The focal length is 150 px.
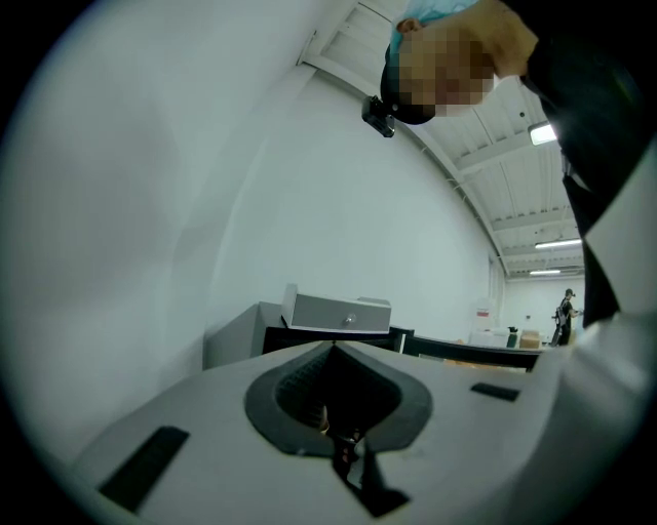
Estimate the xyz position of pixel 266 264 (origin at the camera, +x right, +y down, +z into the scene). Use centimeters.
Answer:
(-22.9, 0.8, 54.9)

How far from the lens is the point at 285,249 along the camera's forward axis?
592mm

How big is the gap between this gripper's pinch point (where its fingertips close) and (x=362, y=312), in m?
0.227

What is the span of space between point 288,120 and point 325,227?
67.2cm

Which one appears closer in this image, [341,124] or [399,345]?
[399,345]

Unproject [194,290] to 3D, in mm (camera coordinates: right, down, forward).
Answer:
(-431, 93, 404)

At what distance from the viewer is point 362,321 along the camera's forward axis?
0.317 metres

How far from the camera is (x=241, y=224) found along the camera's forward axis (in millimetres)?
521

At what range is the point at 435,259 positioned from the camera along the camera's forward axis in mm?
1108

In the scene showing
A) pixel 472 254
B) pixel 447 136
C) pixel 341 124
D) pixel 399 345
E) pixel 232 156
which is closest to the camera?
pixel 399 345

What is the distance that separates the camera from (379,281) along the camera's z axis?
802 millimetres

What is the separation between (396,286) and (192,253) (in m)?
0.976

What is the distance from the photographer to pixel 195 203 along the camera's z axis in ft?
1.414

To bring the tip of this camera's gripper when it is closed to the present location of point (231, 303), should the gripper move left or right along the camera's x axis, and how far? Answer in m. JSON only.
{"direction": "left", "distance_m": 0.339}

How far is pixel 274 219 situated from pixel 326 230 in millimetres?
234

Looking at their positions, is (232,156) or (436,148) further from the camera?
(436,148)

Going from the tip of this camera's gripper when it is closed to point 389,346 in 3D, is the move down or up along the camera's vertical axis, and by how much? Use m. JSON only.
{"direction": "down", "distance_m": 0.157}

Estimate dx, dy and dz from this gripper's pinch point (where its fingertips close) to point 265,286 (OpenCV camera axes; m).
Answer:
(-0.237, 0.037, 0.426)

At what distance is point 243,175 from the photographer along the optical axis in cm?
53.0

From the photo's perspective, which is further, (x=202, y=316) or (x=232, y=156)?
(x=232, y=156)

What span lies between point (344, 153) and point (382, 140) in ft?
1.687

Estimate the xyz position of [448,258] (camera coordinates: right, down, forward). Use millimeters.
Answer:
(1097, -28, 1218)

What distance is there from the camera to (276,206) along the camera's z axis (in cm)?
59.5

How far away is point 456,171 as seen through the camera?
1377mm

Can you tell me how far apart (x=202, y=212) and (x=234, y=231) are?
134 mm

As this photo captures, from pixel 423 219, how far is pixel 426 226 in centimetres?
5.7

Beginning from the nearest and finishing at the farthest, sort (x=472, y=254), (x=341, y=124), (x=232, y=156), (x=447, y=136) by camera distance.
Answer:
1. (x=232, y=156)
2. (x=341, y=124)
3. (x=447, y=136)
4. (x=472, y=254)
